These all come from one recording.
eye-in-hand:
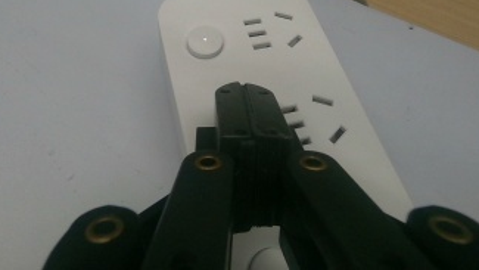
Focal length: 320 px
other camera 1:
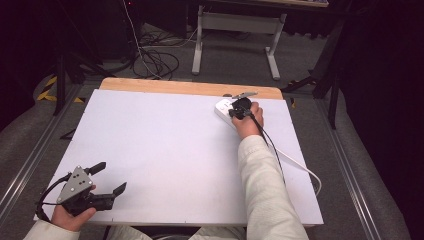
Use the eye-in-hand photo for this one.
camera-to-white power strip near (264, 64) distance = 126 mm
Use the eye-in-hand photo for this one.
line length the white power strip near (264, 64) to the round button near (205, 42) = 25 mm
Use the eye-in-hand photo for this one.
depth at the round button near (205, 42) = 126 mm
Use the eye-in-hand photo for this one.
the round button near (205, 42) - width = 15 mm
